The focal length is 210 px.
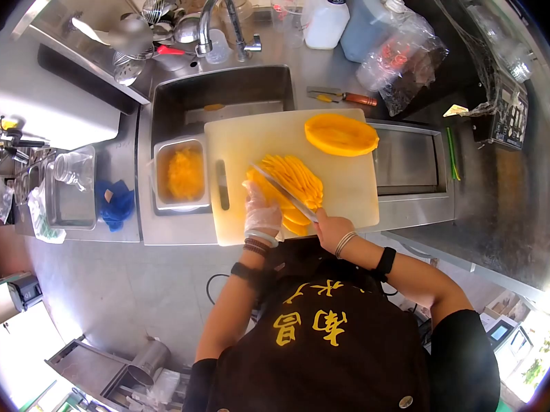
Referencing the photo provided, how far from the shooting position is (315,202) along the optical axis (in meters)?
0.474

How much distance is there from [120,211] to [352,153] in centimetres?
62.8

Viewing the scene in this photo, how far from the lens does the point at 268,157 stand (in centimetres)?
46.8

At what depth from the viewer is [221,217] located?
47.6 centimetres

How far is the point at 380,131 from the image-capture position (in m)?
0.816

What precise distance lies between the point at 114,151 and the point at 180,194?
0.268 meters

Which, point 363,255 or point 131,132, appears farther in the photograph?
point 131,132

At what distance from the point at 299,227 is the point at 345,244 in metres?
0.138

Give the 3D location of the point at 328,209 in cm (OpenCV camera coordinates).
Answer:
(12.4, 0.8, 47.8)

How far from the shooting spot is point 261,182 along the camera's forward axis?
466 mm

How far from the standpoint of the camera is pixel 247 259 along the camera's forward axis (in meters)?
0.367

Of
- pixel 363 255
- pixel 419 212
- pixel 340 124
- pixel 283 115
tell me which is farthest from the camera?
pixel 419 212

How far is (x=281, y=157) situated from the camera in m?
0.461

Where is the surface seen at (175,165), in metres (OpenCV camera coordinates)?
(-0.265, -0.108, 0.512)

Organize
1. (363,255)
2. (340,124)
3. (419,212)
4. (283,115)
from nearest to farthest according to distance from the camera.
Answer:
(363,255)
(340,124)
(283,115)
(419,212)

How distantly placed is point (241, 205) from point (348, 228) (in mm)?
240

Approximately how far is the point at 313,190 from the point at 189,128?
55.5cm

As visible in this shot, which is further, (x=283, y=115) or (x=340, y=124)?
(x=283, y=115)

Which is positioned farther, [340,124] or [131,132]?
[131,132]

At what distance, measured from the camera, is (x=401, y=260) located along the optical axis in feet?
1.017

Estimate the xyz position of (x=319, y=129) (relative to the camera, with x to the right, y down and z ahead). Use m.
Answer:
(0.094, -0.160, 0.414)

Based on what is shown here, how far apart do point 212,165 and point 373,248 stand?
1.252ft

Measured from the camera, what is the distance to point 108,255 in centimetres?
118.2
